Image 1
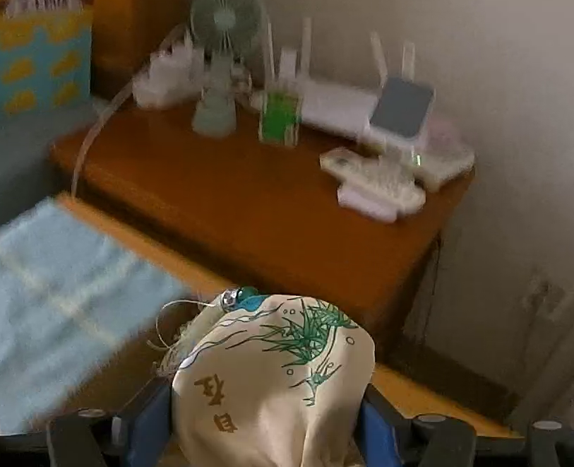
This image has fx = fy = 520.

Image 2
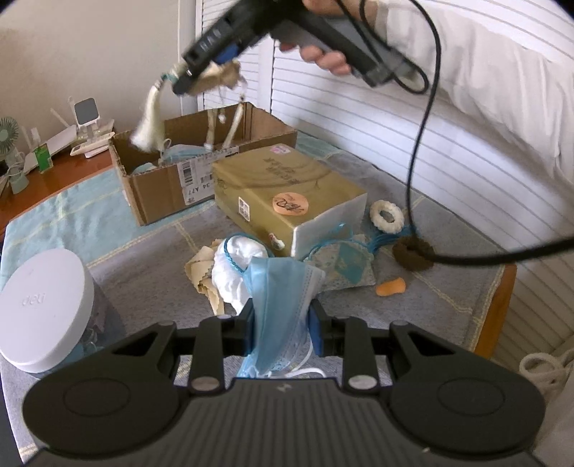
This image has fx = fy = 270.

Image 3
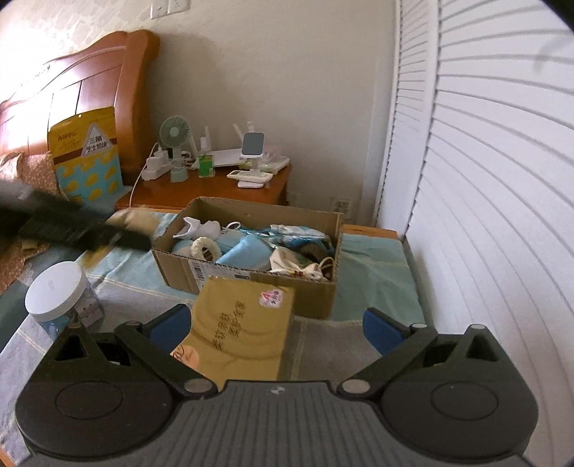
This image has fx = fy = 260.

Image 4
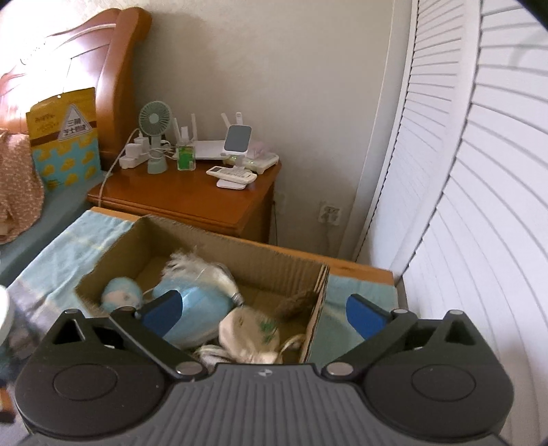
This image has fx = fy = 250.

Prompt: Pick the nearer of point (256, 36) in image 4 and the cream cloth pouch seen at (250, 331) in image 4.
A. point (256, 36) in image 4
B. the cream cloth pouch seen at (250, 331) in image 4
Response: B

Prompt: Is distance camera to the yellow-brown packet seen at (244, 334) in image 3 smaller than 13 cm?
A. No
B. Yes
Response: A

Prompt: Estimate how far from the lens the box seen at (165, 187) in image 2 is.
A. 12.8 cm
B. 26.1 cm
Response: B

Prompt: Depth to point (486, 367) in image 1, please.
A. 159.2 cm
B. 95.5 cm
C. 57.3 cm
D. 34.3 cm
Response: B

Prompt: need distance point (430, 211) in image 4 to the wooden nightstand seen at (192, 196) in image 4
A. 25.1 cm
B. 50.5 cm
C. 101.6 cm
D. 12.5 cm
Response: B

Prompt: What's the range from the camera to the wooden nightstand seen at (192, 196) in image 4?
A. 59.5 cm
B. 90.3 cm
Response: A

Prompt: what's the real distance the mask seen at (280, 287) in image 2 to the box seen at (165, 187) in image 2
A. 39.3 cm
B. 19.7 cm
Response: B

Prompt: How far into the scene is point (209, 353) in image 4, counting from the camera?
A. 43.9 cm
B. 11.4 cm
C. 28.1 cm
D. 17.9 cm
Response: D

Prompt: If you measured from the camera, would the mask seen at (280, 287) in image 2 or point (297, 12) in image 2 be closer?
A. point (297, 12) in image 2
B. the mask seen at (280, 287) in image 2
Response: B

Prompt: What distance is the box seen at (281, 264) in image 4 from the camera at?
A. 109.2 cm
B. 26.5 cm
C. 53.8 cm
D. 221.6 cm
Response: B

